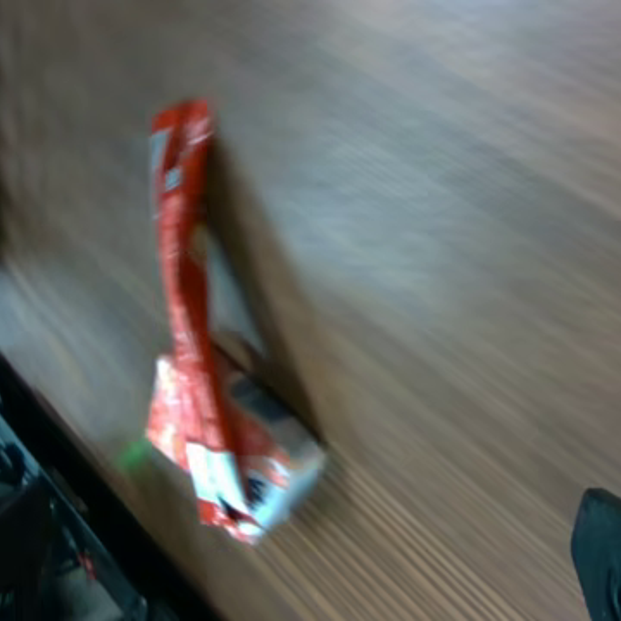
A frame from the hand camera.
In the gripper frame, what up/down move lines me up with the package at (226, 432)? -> down: 48 mm
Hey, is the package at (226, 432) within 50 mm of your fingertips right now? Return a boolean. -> false
